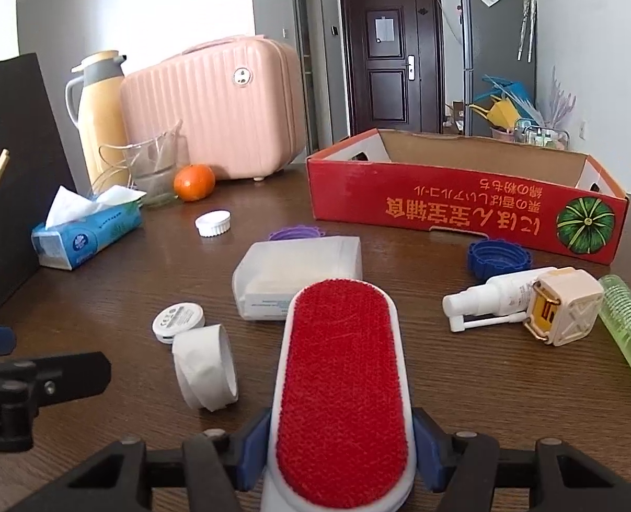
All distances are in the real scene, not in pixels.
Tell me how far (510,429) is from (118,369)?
0.251m

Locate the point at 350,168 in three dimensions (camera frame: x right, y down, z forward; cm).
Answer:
(3.4, -8.9, 38.6)

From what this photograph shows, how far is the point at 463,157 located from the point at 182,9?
116.89 inches

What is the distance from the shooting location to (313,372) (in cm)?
13.7

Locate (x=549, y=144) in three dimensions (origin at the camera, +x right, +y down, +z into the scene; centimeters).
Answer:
(112.3, -60.3, 161.7)

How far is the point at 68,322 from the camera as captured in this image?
1.008 ft

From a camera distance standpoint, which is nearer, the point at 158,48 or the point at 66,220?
the point at 66,220

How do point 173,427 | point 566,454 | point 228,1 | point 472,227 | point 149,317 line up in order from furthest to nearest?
point 228,1
point 472,227
point 149,317
point 173,427
point 566,454

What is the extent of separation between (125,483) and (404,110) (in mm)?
4897

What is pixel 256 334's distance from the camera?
10.27 inches

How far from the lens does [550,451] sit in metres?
0.069

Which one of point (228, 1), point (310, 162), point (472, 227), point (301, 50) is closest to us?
point (472, 227)

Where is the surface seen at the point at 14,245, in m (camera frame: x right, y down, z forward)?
(-0.398, -0.035, 0.402)

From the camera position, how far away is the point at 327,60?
3.856 meters

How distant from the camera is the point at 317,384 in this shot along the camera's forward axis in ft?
0.432

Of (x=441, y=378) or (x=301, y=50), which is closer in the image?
(x=441, y=378)

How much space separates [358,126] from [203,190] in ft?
14.811

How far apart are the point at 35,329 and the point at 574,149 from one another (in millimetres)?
2111

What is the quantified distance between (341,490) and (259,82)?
55.7cm

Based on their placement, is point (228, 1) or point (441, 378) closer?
point (441, 378)

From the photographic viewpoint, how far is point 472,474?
0.219 feet

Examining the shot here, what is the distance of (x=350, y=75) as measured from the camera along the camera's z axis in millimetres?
4465

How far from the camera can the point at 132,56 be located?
2.782 meters
